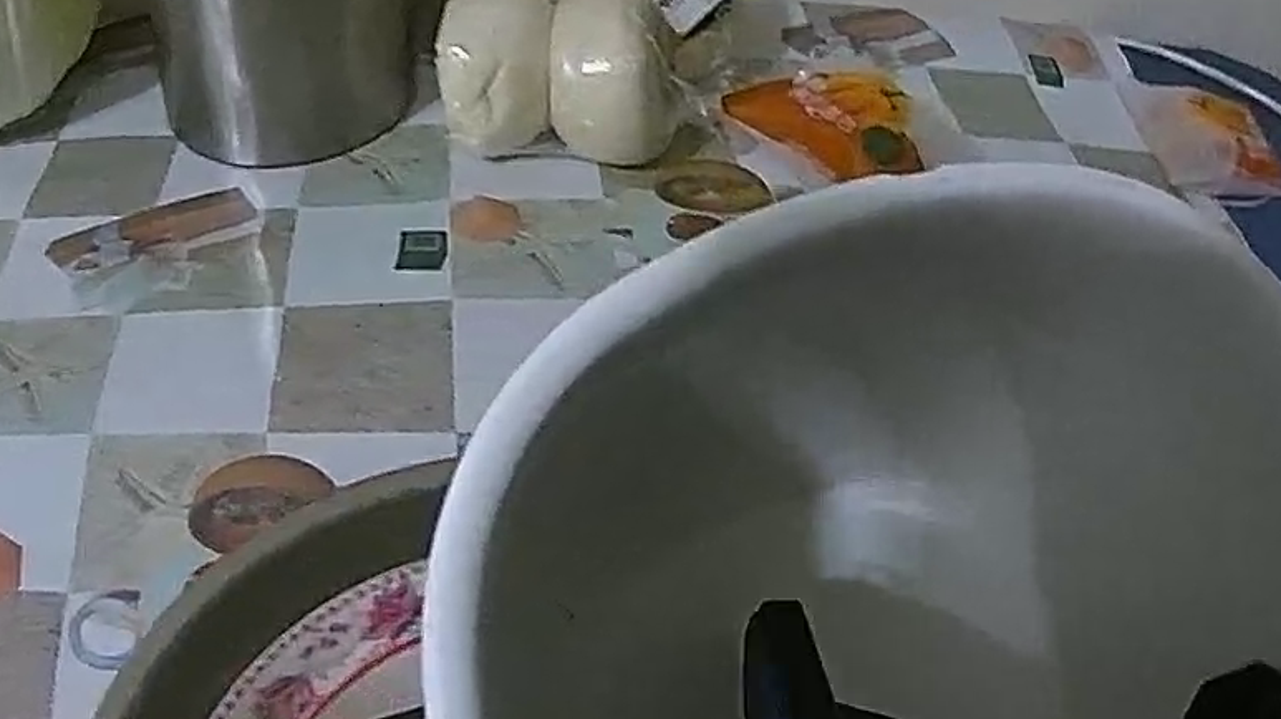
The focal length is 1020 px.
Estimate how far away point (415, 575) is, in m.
0.254
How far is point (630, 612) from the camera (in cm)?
11.8
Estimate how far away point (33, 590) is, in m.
0.288
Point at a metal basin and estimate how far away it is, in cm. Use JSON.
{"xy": [198, 640], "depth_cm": 23.3}
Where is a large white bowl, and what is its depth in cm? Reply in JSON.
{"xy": [960, 428], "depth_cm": 13.0}
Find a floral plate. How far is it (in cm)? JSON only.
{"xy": [299, 693], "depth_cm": 23.8}
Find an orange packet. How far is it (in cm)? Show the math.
Pixel: (829, 105)
Edge pixels: (736, 126), (908, 126)
Size in the image = 908 - 736 = 172 px
Real size: about 7.9 cm
Distance from the camera = focal length * real size / size in the image = 1020 * 7.9 / 172 = 46.8 cm
